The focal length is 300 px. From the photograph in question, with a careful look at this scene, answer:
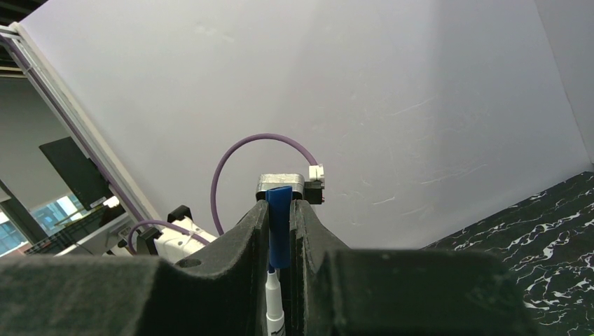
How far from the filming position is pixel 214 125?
0.734 metres

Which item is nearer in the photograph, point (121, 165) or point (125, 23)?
point (125, 23)

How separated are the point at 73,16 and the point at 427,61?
0.810 m

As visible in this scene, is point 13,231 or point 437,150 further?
point 13,231

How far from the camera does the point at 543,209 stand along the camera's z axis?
25.86 inches

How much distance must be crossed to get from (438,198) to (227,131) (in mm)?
549

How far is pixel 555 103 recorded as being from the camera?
69.1 centimetres

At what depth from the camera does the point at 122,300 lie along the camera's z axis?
0.103ft

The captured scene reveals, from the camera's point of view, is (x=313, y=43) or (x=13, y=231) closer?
(x=313, y=43)

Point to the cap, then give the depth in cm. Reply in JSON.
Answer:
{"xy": [279, 224], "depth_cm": 14.7}

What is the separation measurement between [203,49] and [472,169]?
2.293ft

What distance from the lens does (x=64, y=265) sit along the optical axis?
0.034m

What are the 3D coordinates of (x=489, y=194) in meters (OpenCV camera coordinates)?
(0.479, 0.059, 0.749)

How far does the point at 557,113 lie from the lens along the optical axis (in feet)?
2.282

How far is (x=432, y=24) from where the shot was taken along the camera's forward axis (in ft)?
2.162

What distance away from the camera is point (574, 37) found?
0.604 meters

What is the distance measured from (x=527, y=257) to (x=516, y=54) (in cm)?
43.7

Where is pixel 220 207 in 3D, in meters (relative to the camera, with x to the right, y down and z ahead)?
(-0.198, 0.095, 0.789)
